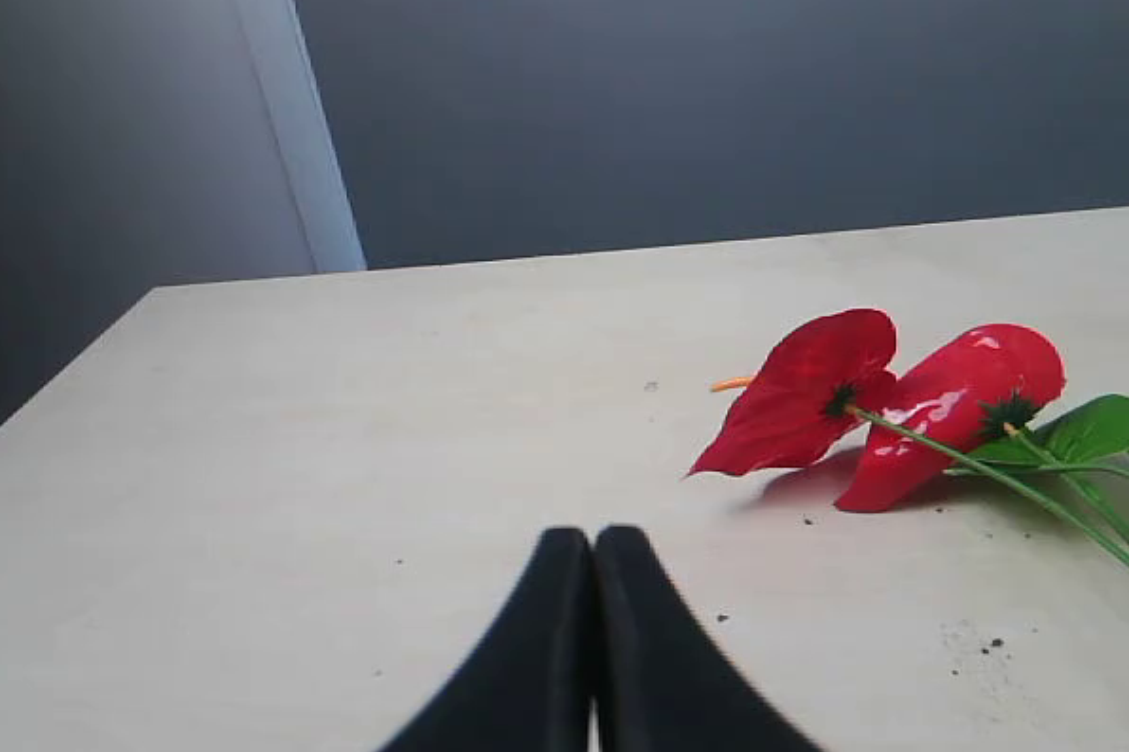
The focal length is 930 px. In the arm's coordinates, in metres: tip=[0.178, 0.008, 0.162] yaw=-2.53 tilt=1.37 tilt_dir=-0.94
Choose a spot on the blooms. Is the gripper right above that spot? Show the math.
Blooms: at (868, 402)
Spot straight below the gripper: below the image
Offset right in the image ~ 0.116 m
Offset up in the image ~ 0.263 m
Image right, in the arm's axes = (cos(yaw), sin(yaw)) = (cos(-2.53), sin(-2.53)) = (-0.819, -0.574)
Image up, in the arm's axes = (-sin(yaw), cos(yaw)) = (0.574, -0.819)
Move = offset right * image right + offset up * image up = 0.116 * (-0.819, -0.574) + 0.263 * (0.574, -0.819) = (0.056, -0.282) m
Goal = tip + move = (0.178, 0.008) + (0.056, -0.282) = (0.234, -0.274) m
Length of the move = sqrt(0.056**2 + (-0.282)**2) = 0.288 m
Lined up (within 0.02 m)? 0.288 >= 0.02, so no
